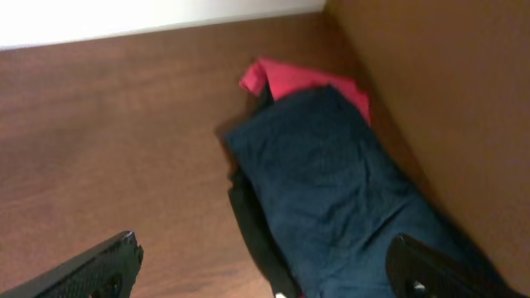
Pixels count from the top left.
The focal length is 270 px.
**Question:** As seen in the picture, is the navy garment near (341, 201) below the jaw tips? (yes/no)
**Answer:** No.

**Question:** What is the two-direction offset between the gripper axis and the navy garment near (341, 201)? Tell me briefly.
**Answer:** Shift 4.3 inches to the right and 6.0 inches down.

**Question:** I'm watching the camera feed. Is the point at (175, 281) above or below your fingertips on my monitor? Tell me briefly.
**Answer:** In the frame, the point at (175, 281) is below the fingertips.

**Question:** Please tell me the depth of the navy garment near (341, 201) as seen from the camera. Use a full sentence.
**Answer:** The navy garment near (341, 201) lies at roughly 14.8 inches from the camera.

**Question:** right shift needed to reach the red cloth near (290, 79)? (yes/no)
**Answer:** Yes

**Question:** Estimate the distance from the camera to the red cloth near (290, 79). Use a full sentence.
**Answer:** In camera coordinates, the red cloth near (290, 79) has a depth of 17.6 inches.

